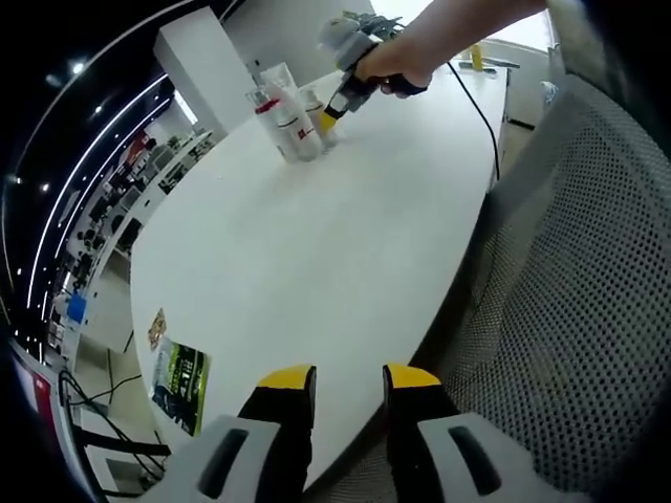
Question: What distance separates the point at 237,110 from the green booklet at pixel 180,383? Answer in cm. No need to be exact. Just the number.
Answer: 292

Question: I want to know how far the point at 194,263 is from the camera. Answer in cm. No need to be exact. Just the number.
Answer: 32

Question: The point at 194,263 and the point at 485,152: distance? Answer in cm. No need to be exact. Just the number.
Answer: 50

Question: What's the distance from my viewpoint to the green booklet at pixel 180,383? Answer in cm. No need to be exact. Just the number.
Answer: 20

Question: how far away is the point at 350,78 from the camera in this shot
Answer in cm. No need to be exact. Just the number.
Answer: 21

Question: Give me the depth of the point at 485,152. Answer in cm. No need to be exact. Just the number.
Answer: 24

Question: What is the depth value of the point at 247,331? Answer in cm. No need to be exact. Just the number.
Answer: 21

